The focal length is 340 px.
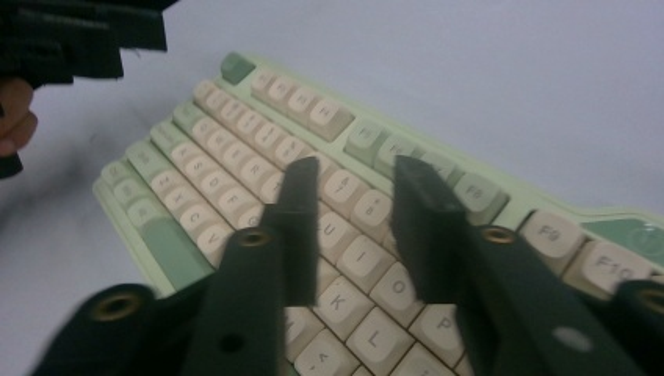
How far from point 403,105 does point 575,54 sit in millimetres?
109

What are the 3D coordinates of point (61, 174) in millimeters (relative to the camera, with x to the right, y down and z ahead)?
(-214, -10, 269)

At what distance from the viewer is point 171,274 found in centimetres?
15.7

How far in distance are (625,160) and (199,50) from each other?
33.8 centimetres

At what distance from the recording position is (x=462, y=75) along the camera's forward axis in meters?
0.222

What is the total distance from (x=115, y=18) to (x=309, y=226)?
0.698 feet

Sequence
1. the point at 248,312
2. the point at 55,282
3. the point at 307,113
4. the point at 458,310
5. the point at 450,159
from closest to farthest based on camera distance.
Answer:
the point at 248,312
the point at 458,310
the point at 450,159
the point at 307,113
the point at 55,282

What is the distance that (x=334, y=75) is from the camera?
25.5 centimetres

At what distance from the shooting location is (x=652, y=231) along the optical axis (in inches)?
4.46

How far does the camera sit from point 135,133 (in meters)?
0.275

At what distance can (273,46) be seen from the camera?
0.300 metres

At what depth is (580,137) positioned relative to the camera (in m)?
0.175

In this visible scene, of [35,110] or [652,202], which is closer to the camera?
[652,202]

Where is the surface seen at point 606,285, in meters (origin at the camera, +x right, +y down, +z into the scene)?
(0.083, 0.030, 0.102)

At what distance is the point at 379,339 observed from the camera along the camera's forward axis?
4.56 inches

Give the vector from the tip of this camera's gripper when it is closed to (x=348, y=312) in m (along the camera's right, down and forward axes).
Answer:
(-0.003, 0.039, 0.011)

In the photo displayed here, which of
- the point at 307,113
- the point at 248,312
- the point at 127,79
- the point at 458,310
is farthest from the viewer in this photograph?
the point at 127,79

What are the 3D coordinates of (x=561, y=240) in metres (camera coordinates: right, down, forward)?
(0.076, 0.017, 0.112)

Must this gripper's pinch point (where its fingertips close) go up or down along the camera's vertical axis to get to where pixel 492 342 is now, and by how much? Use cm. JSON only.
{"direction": "down", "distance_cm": 2.3}

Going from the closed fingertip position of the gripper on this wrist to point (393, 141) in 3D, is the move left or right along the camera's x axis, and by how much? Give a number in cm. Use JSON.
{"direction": "right", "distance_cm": 1.9}

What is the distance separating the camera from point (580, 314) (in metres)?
0.054

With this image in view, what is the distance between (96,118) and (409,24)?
283 millimetres

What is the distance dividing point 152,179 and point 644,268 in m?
0.218

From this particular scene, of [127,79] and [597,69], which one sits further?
[127,79]

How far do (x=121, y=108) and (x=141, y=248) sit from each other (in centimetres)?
18.6

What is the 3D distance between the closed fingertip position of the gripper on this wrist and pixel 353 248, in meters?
0.030

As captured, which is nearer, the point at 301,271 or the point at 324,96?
the point at 301,271
